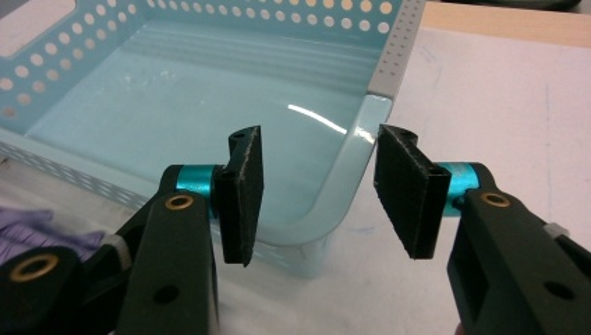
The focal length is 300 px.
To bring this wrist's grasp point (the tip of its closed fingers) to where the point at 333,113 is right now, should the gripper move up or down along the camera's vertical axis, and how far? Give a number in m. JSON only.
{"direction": "up", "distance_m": 0.046}

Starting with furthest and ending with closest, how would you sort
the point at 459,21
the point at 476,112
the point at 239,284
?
the point at 459,21 → the point at 476,112 → the point at 239,284

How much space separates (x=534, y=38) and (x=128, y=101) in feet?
1.13

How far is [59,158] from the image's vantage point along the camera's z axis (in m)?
0.17

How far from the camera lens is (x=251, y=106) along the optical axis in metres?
0.24

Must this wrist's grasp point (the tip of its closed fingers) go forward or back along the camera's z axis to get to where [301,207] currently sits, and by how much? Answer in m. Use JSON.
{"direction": "forward", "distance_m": 0.071}

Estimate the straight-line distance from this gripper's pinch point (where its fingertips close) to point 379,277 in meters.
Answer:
0.07

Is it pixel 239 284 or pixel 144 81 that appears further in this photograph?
pixel 144 81

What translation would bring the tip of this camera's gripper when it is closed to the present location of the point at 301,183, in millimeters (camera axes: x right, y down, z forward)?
(-5, 4, 80)

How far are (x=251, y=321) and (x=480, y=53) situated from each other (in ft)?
0.83

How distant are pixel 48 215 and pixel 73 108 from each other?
0.11m

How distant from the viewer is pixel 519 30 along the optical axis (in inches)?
10.16

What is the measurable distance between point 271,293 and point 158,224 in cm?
10.7

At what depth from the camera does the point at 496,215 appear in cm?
6.7

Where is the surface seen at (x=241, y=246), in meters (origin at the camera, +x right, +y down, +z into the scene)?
(-0.014, 0.021, 0.082)

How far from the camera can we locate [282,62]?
26.4 centimetres

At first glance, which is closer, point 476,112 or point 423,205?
point 423,205

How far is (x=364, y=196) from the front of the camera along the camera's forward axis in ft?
0.60

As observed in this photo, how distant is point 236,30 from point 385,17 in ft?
0.47

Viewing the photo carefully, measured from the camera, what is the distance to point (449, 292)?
0.481ft

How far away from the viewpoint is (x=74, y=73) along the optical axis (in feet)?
0.92

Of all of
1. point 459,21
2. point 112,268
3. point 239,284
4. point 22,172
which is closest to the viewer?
point 112,268

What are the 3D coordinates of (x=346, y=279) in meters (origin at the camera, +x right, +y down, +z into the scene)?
(0.026, 0.058, 0.156)

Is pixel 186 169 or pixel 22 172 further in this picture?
pixel 22 172

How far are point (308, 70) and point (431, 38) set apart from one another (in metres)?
0.11

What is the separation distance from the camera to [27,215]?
19.5 centimetres

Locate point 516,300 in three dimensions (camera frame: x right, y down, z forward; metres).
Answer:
(0.037, 0.023, 0.051)
